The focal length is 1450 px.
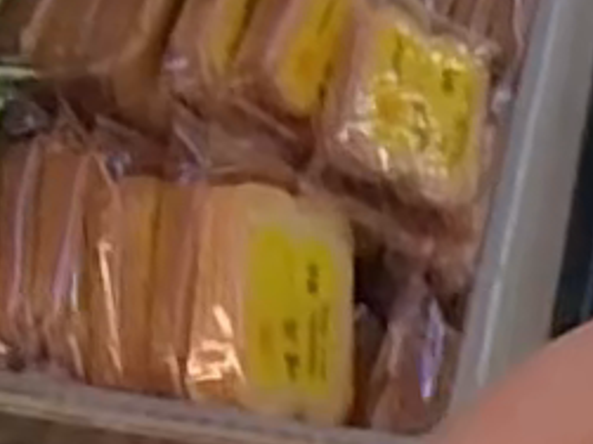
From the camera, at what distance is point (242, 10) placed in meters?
0.538

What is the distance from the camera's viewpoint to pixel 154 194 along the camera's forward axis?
1.523 feet

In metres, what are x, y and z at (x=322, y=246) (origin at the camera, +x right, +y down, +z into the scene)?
(0.009, 0.008, 0.477)

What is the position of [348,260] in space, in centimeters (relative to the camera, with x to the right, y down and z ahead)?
(1.7, 1.3, 48.5)

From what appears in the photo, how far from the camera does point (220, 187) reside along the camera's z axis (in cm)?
46.2

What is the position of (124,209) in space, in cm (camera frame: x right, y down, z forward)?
(-5.5, -0.4, 46.3)

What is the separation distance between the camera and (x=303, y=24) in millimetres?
509

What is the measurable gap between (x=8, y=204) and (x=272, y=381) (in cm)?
10.3

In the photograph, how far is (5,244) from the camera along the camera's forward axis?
18.32 inches

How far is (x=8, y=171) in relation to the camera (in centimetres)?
47.0

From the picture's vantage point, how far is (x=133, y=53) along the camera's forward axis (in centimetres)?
49.2

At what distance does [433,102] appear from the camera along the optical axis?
0.514 meters

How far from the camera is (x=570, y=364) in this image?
35.9 centimetres
